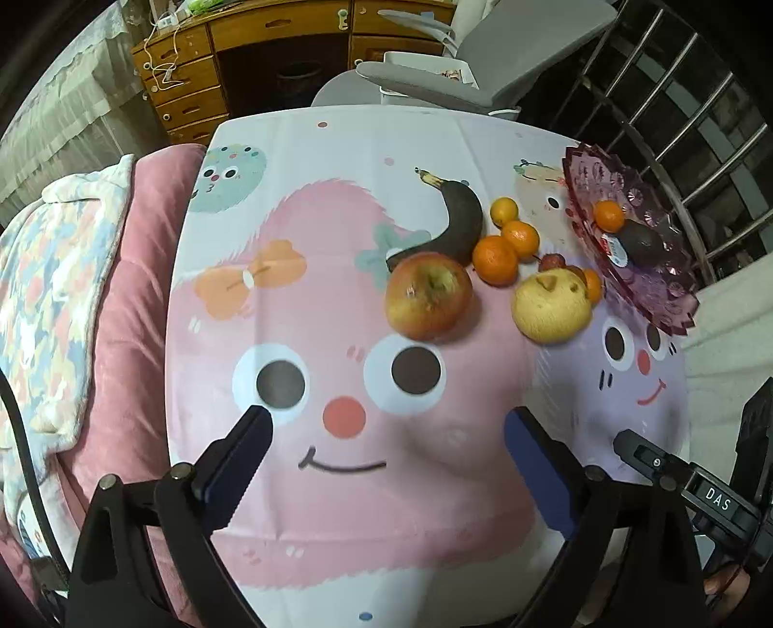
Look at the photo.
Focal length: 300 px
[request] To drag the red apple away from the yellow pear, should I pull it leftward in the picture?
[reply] Yes.
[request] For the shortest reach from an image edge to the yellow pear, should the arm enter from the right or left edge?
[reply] Right.
